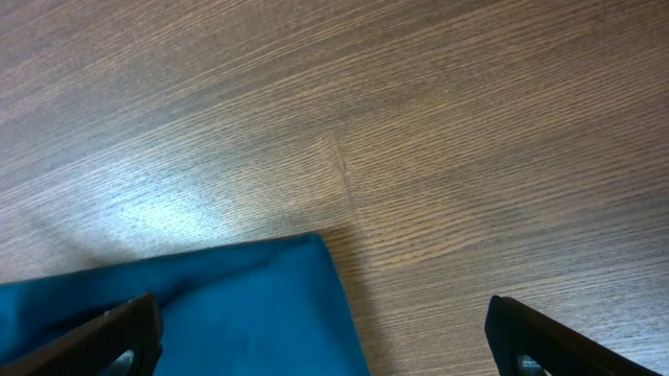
The blue fabric at (254, 307): how far in front of the fingers, along the direction the hand points, in centimetres? 11.1 centimeters
How far left or right of the fingertips is the blue fabric at (254, 307), in centimetres? Left: 5.5 centimeters
